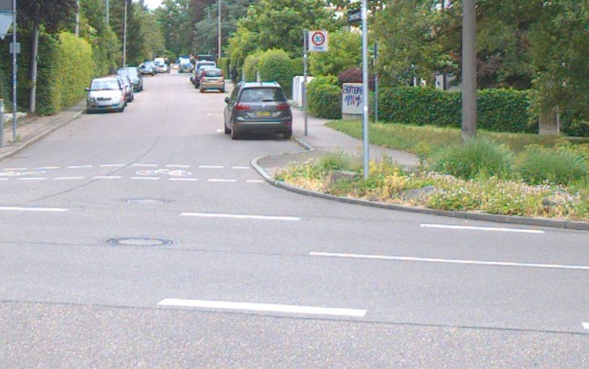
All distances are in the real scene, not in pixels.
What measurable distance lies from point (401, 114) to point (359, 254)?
32196mm

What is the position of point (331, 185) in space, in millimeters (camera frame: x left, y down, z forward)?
(-595, 8, 18590)

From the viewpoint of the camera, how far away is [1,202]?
1581 centimetres

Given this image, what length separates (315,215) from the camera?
14824mm

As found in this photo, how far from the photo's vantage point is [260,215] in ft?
47.9

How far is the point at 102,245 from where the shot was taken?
11431 millimetres

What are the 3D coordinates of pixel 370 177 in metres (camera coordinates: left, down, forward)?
(-1.13, -0.09, 17.63)

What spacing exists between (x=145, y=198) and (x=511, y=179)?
5.28 metres

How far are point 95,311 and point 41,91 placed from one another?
42.1 meters

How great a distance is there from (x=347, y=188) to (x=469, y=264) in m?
6.91

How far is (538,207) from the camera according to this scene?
1536 centimetres

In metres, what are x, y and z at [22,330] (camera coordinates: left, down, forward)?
(1.69, 0.85, 7.30)

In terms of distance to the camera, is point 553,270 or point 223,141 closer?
point 553,270

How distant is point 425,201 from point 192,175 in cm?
627

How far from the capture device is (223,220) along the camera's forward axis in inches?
553

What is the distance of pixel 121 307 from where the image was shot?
8143 mm

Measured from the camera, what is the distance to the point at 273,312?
26.4ft

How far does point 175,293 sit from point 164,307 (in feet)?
1.66

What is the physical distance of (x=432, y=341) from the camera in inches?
288
